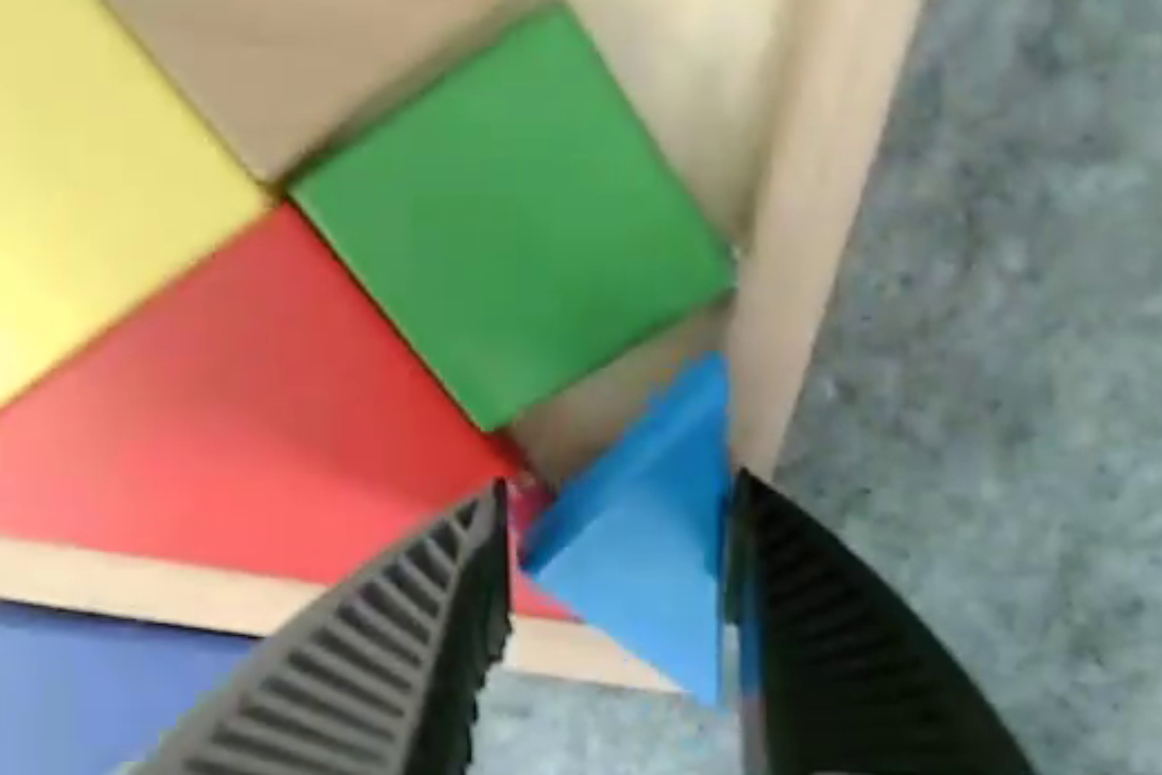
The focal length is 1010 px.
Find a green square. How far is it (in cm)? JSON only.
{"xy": [510, 211], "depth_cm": 11.3}
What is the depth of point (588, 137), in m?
0.110
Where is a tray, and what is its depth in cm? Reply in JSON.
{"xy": [841, 166], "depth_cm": 11.6}
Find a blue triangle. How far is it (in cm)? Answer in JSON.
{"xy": [660, 543], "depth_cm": 12.3}
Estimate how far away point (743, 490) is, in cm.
12.1
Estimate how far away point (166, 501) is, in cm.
12.7
